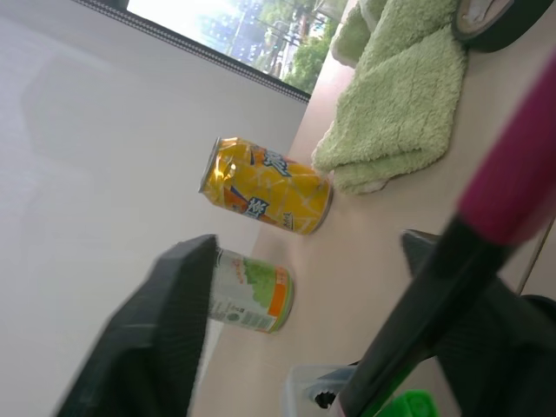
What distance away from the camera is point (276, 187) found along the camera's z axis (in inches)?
10.93

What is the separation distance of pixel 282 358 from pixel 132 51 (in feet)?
1.811

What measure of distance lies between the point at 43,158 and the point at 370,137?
1.826ft

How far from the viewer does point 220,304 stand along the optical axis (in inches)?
10.99

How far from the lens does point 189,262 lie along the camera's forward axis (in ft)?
0.268

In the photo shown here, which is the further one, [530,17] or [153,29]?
[153,29]

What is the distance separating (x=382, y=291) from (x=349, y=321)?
3.3 centimetres

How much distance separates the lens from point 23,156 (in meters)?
0.542

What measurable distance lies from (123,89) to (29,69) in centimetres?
14.5

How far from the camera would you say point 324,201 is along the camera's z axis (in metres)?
0.291

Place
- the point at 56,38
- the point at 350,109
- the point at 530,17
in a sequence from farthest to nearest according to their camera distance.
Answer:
the point at 56,38, the point at 350,109, the point at 530,17

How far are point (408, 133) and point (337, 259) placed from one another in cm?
11.1

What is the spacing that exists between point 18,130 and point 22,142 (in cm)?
1.9

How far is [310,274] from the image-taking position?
0.944 ft

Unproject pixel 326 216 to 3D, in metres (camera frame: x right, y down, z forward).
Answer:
(0.042, 0.007, 0.297)

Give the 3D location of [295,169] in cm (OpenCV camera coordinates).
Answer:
(1.5, -3.3, 29.0)

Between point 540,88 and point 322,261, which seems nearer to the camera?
point 540,88

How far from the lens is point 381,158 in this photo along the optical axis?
8.01 inches

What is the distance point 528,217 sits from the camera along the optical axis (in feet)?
0.155

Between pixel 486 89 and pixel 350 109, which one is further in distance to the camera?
pixel 350 109

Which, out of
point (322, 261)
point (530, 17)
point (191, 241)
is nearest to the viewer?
point (191, 241)

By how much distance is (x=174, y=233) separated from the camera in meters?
0.588

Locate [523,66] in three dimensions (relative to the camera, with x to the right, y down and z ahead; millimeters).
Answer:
(111, -64, 153)
